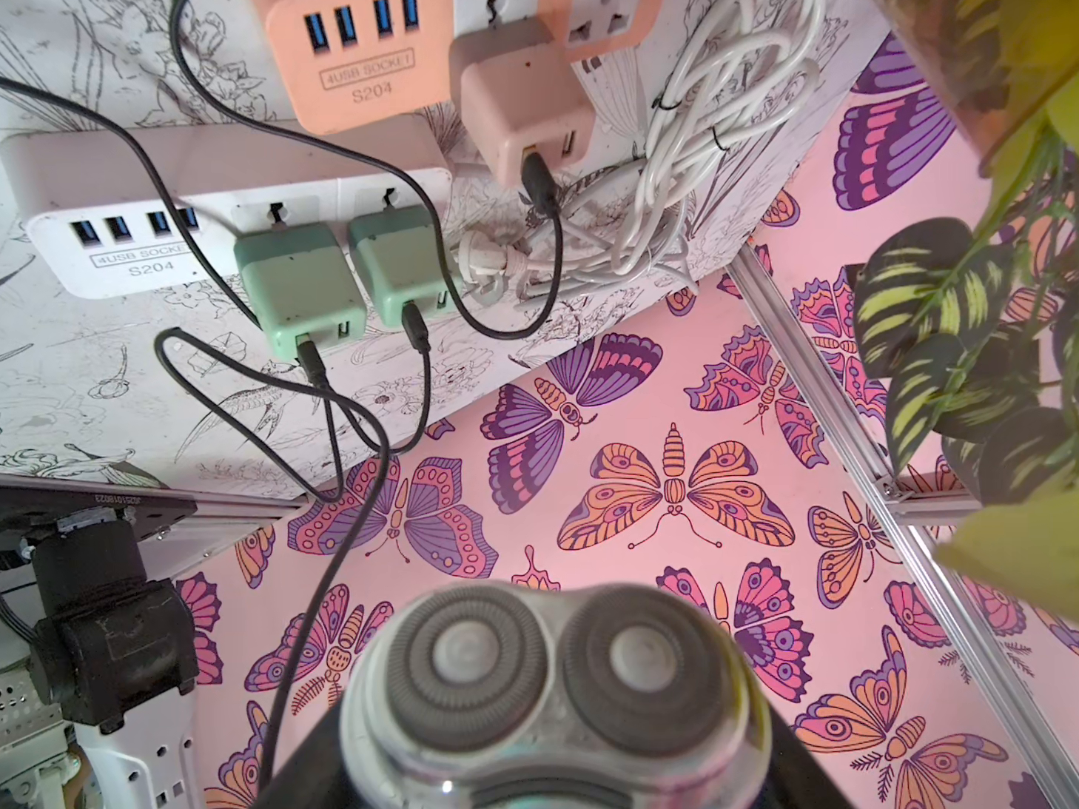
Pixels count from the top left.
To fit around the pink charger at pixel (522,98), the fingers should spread 4 cm.
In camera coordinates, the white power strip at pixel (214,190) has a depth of 19 cm.
